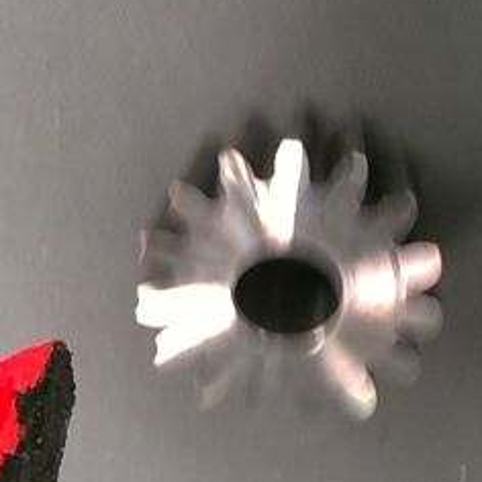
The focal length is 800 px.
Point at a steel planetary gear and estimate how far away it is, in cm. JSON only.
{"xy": [280, 280], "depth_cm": 11.1}
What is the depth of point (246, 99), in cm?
12.5
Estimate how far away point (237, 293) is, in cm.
11.1
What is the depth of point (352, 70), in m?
0.12
